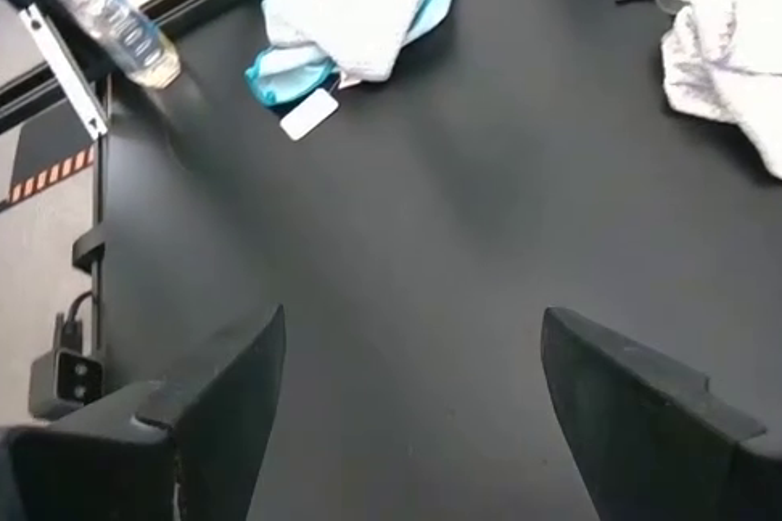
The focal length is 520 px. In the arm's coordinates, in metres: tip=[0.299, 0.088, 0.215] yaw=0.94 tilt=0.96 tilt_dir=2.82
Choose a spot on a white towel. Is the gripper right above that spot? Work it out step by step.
White towel: at (773, 39)
Spot straight below the gripper: (548, 457)
Error right in the image ≈ 0.171 m
Error up in the image ≈ 0.217 m
Image right, in the arm's axes = (cos(yaw), sin(yaw)) = (cos(0.94), sin(0.94)) = (0.590, 0.808)
Image up, in the arm's axes = (-sin(yaw), cos(yaw)) = (-0.808, 0.590)
Move = error right × image right + error up × image up = 0.171 × (0.590, 0.808) + 0.217 × (-0.808, 0.590) = (-0.074, 0.266) m
Target = tip + move = (0.299, 0.088) + (-0.074, 0.266) = (0.225, 0.354) m
Length of the move = √((-0.074)² + 0.266²) = 0.276 m
Lined up (within 0.02 m)? 0.276 ≥ 0.02, so no
